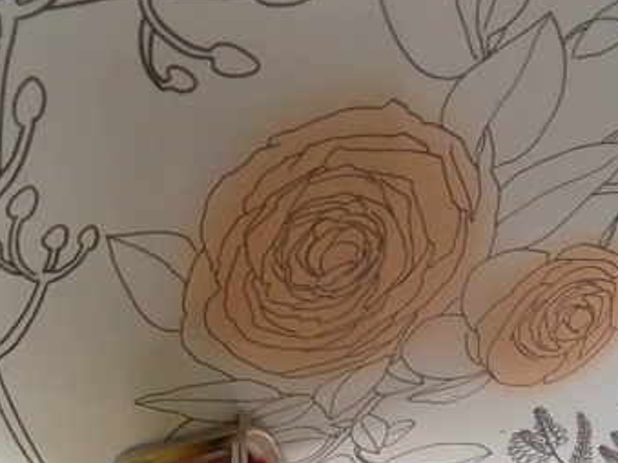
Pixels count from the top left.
As seen in the photo, which lies farther from the camera: the spot at (551, 452) or the spot at (245, 179)? Reply in plain English.
Answer:
The spot at (551, 452) lies farther out.
The spot at (584, 378) is how far from the camera, in centimeters? Reply in plain English.
Answer:
Maybe 12.1 centimeters.
is the spot at (119, 132) further away than 3 centimeters from cam
Answer:
Yes
